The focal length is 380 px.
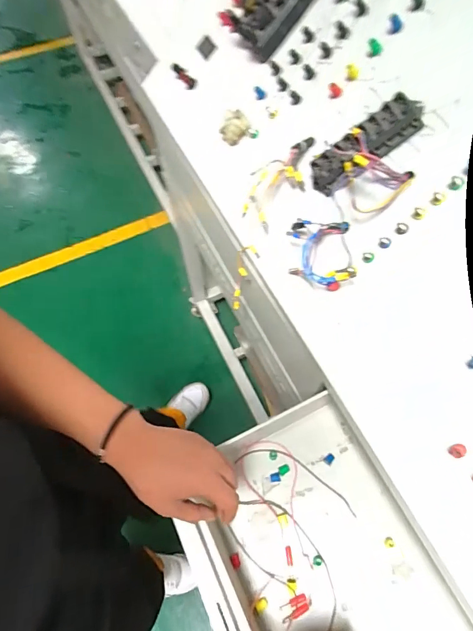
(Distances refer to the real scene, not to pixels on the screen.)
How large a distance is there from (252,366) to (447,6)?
1166 millimetres

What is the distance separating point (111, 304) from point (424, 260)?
1.599 meters

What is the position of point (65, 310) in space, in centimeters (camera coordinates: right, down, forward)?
(-81.4, -2.3, 181.4)

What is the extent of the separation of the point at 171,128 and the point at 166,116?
0.085 ft

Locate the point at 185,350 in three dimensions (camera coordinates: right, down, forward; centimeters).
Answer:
(-22.8, 15.5, 170.3)

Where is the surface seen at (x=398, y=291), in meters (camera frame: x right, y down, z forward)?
(0.200, -0.029, 0.470)

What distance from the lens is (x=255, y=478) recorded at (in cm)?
58.8

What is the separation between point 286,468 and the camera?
581 mm

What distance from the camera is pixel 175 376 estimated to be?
1.668 m

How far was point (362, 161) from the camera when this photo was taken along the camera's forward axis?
1.382ft

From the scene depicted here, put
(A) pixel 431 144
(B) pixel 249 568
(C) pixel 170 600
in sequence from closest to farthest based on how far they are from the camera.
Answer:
1. (A) pixel 431 144
2. (B) pixel 249 568
3. (C) pixel 170 600

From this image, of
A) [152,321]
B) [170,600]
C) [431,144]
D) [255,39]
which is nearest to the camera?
[431,144]

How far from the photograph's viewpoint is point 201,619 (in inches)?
48.46

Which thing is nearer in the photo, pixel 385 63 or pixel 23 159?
pixel 385 63

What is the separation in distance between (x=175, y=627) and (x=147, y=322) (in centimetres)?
114.6

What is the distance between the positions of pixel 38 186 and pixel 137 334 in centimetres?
115.2

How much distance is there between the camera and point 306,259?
50.4 centimetres

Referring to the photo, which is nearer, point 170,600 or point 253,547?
point 253,547

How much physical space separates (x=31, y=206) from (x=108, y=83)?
914 mm

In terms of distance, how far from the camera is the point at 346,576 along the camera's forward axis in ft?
1.711

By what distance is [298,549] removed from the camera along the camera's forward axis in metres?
0.535

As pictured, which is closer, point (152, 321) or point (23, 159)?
point (152, 321)

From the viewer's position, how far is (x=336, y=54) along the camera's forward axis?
527 millimetres
